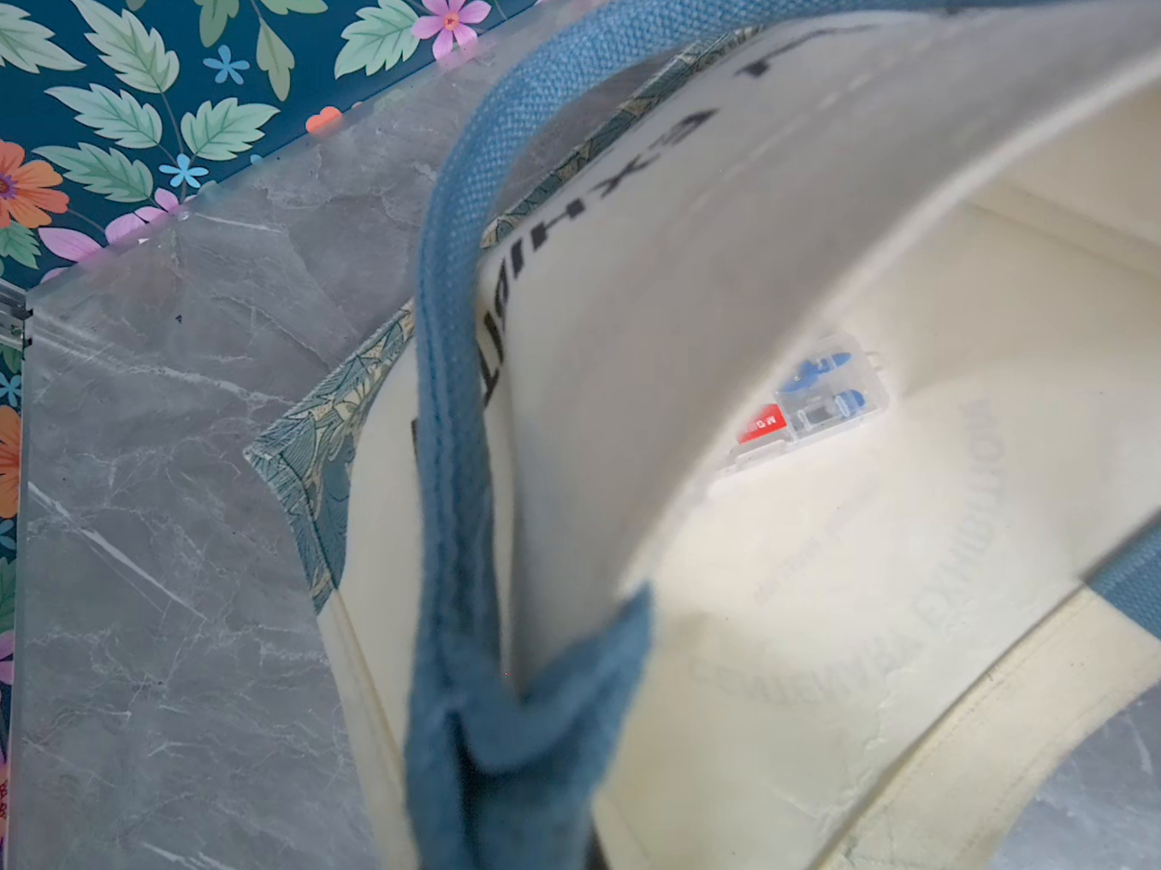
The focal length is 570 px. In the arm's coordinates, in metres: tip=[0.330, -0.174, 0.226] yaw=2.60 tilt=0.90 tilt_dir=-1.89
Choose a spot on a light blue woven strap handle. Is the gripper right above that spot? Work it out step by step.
Light blue woven strap handle: at (503, 758)
Spot straight below the gripper: (642, 669)
Offset right in the picture ≈ 0.002 m
Offset up in the picture ≈ -0.003 m
Picture right, in the arm's axes = (cos(yaw), sin(yaw)) = (cos(2.60), sin(2.60)) = (-0.857, 0.516)
Picture up, in the arm's axes = (-sin(yaw), cos(yaw)) = (-0.516, -0.857)
Move = offset right · picture right + offset up · picture up = 0.002 · (-0.857, 0.516) + (-0.003) · (-0.516, -0.857) = (0.000, 0.004) m
New position = tip + move = (0.330, -0.174) + (0.000, 0.004) = (0.330, -0.170) m
Length of the move = √(0.000² + 0.004²) = 0.004 m
Lined up (within 0.02 m)? 0.004 < 0.02, so yes
